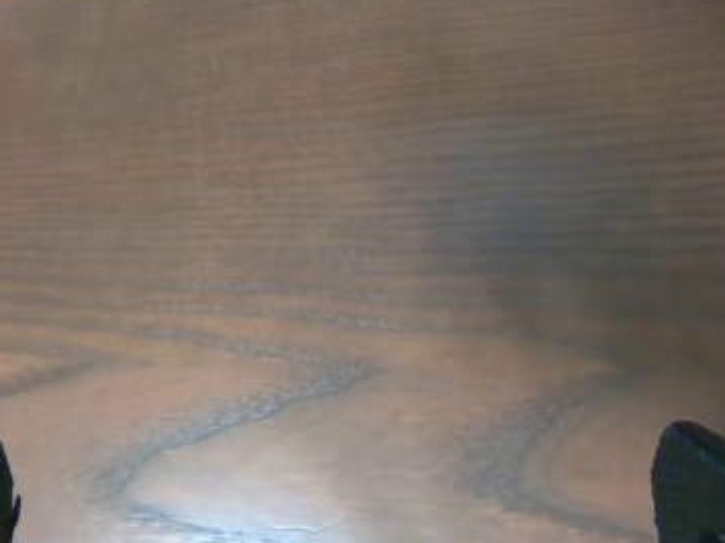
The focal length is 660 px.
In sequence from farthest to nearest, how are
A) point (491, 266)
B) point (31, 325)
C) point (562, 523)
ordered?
point (31, 325) → point (491, 266) → point (562, 523)

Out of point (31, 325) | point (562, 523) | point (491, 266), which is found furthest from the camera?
point (31, 325)

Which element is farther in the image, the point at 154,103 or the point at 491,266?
the point at 154,103

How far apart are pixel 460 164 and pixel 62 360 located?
0.173 metres

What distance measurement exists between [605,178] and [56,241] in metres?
0.217

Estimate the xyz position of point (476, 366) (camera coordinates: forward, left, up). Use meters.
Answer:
(0.226, -0.037, -0.031)

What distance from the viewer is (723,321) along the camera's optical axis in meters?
0.214

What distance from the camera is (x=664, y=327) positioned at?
0.712 ft

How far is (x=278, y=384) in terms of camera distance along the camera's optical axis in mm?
238

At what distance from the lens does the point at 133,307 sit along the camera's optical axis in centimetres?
25.7

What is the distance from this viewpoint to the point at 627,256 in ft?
0.734

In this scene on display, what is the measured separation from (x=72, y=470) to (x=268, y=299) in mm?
99

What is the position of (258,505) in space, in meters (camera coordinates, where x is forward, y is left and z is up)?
(0.231, 0.036, -0.081)

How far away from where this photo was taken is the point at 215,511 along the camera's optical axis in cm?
23.3

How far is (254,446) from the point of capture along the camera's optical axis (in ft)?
0.772

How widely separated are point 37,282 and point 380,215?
147mm

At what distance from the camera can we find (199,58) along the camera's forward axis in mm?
276

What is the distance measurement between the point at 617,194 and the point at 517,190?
0.033m

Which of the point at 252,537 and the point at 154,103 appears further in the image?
the point at 154,103

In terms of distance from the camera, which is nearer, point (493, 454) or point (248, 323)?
point (493, 454)

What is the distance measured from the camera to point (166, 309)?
25.4 cm

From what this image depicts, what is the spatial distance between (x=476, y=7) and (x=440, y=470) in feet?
0.561

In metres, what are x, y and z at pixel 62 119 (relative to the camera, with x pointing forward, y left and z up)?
(0.284, 0.134, 0.068)
